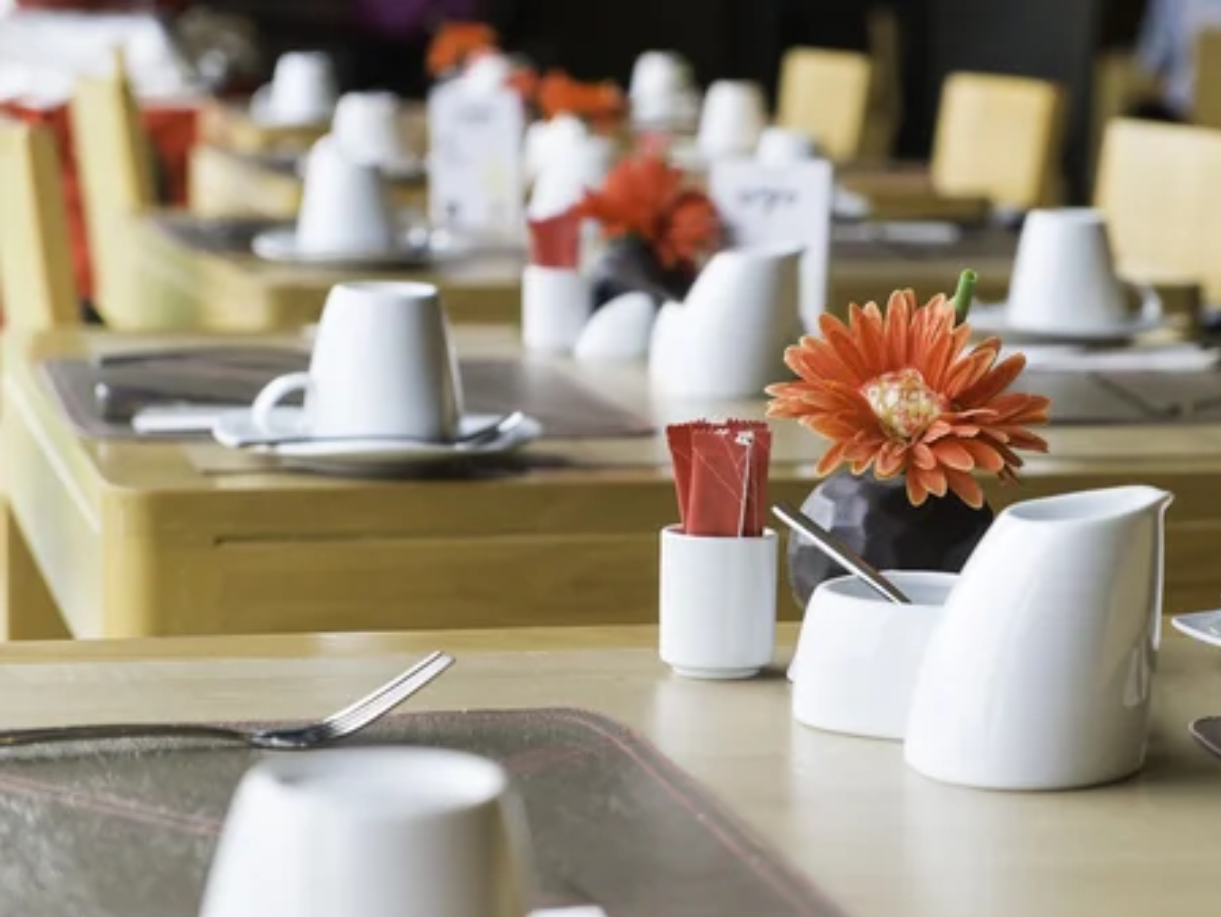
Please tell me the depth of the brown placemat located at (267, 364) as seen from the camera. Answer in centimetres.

250.1 centimetres

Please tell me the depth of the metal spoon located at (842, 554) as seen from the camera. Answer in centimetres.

163.8 centimetres

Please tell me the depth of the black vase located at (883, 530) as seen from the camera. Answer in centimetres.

172.1 centimetres

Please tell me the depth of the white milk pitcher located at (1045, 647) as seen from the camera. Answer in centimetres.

152.9 centimetres

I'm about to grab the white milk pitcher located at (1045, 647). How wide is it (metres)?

0.073 metres

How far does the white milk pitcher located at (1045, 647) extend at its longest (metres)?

0.110 metres

